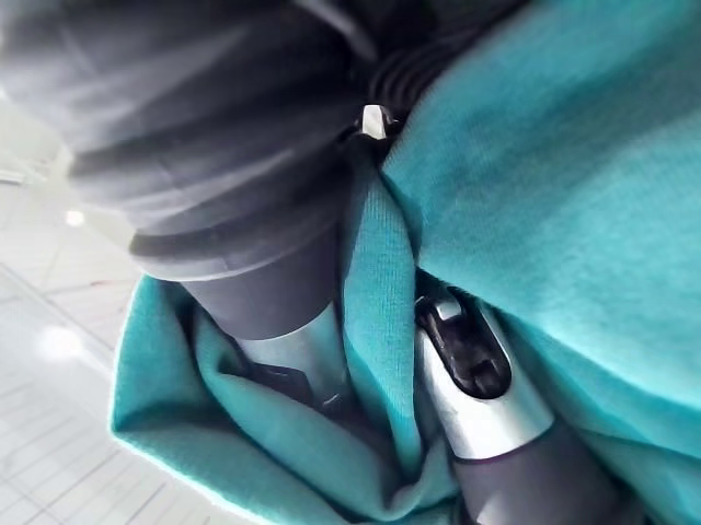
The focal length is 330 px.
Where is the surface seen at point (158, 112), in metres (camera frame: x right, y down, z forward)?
(-0.027, -0.024, 0.049)

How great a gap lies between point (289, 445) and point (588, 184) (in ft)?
0.246

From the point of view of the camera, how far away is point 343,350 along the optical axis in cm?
7.8

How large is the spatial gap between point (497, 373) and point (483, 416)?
1.0 centimetres

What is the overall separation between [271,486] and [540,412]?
58mm

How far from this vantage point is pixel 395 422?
0.077 meters

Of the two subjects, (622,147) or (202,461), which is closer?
(622,147)

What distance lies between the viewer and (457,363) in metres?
0.072

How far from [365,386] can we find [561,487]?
0.044 metres

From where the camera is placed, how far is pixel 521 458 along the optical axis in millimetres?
69

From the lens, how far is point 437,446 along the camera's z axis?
7.8 cm

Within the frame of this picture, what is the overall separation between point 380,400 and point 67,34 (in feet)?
0.272

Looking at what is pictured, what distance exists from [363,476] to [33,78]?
0.299 ft

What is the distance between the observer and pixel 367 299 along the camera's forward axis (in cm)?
6.8

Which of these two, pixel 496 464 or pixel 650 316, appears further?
pixel 496 464

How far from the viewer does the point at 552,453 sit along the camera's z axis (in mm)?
69

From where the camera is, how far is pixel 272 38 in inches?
1.90

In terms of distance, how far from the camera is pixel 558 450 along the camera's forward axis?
69 mm

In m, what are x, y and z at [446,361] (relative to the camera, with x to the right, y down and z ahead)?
(0.023, 0.019, 0.073)

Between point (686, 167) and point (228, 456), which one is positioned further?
point (228, 456)

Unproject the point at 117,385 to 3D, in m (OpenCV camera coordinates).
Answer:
(-0.048, 0.024, 0.072)
